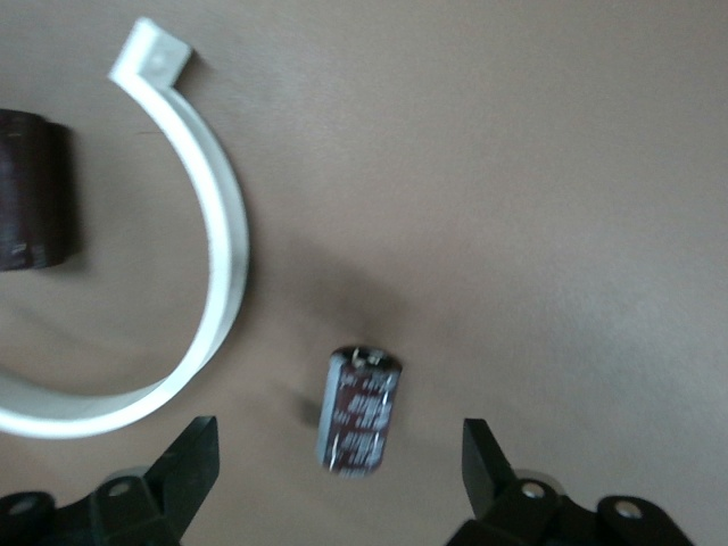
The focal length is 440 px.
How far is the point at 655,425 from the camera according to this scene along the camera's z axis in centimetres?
19.9

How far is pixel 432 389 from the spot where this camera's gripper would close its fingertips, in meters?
0.055

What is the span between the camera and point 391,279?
191mm

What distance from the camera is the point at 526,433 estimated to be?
7.95 inches

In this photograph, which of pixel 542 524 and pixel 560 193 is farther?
pixel 560 193

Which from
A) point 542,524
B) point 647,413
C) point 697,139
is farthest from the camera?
point 647,413

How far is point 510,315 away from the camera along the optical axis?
192 mm

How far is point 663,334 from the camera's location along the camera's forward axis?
191mm

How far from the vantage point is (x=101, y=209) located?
0.626ft

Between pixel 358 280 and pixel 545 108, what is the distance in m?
0.103

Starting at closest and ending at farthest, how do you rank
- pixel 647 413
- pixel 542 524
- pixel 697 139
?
pixel 542 524 < pixel 697 139 < pixel 647 413

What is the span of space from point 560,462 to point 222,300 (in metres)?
0.169

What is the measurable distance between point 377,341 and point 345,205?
6.2 centimetres

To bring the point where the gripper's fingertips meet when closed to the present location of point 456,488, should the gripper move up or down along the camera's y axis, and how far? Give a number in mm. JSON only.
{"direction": "down", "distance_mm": 38}

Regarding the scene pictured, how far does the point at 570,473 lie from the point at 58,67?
0.286 m

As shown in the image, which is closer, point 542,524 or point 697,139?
point 542,524

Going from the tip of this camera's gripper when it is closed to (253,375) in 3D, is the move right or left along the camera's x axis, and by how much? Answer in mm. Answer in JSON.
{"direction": "left", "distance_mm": 42}

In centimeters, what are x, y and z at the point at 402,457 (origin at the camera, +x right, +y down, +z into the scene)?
(1.6, 8.5, 20.7)

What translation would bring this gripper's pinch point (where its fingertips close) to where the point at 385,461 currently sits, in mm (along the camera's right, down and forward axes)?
(19, 24, 43)

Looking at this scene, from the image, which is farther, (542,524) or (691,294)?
(691,294)

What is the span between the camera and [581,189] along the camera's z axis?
0.181m

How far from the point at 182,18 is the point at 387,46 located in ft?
0.271

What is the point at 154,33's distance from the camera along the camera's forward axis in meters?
0.154

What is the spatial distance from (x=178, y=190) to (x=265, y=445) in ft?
0.403

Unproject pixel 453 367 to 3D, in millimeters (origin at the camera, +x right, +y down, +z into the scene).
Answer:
(38, 40, 198)

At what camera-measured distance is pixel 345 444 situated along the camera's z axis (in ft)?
0.589

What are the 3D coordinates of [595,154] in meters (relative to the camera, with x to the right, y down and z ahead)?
(0.092, -0.050, 0.178)
